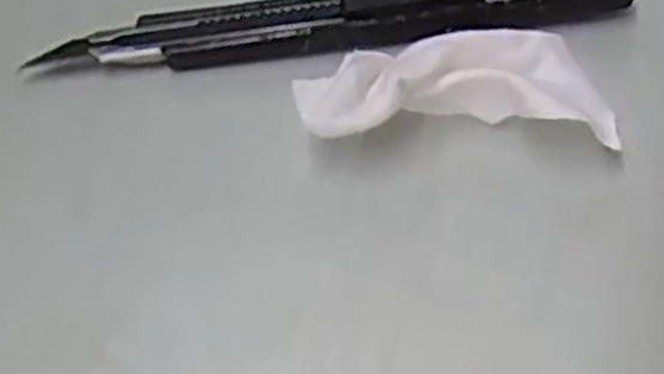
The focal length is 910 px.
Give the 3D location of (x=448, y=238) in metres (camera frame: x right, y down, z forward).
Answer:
(0.025, 0.011, 0.195)

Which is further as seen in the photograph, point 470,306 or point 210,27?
point 210,27

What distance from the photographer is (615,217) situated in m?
0.20

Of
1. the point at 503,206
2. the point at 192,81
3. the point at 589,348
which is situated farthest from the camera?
the point at 192,81

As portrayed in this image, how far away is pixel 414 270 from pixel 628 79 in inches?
3.02

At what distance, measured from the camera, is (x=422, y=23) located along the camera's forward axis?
22.4cm

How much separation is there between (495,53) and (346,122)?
4.0cm

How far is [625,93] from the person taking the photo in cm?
21.7

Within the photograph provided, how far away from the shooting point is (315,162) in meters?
0.21

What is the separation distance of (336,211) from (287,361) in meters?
0.04

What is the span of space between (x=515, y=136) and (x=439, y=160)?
0.02 m

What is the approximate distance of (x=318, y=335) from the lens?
0.18 metres

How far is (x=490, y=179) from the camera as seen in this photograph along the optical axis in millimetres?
204

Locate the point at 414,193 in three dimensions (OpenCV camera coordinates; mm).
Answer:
(19, 1, 204)

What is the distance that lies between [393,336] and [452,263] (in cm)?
2.1

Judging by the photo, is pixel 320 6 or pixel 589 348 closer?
pixel 589 348

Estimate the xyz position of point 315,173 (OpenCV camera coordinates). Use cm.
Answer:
(-0.4, -0.3, 20.9)

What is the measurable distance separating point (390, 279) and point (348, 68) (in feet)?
0.16

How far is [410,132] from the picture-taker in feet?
0.70

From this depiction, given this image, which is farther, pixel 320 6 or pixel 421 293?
pixel 320 6

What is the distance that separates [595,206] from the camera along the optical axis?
7.80 inches

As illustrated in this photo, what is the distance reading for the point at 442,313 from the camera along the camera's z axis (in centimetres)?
18.4

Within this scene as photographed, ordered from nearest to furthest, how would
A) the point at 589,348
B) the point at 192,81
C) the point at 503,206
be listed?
the point at 589,348
the point at 503,206
the point at 192,81
